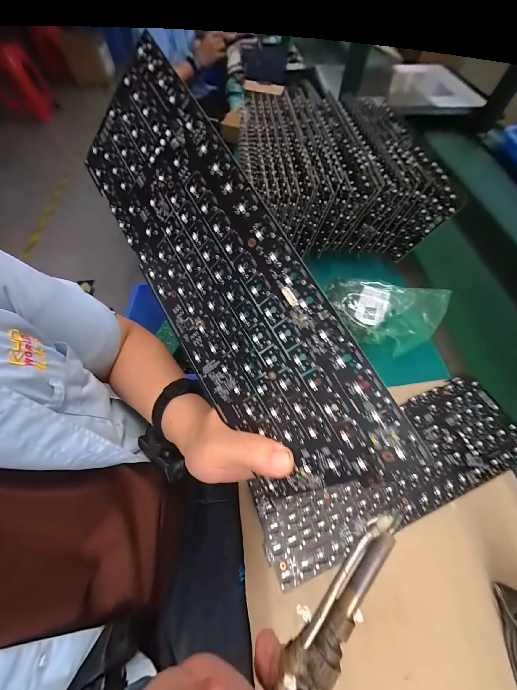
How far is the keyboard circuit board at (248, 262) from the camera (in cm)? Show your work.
Edges: (123, 75), (391, 481)
Actual size: about 37.8 cm
Size in pixels = sqrt((391 - 123)^2 + (481 - 75)^2) = 486 px
Focal length: about 240 px
Depth = focal length * actual size / size in pixels = 240 * 37.8 / 486 = 18.7 cm
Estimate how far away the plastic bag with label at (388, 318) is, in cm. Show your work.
Edges: (325, 293), (448, 308)
Actual size: about 18.9 cm
Size in pixels = sqrt((448 - 325)^2 + (308 - 293)^2) = 124 px
Depth = focal length * actual size / size in pixels = 240 * 18.9 / 124 = 36.6 cm
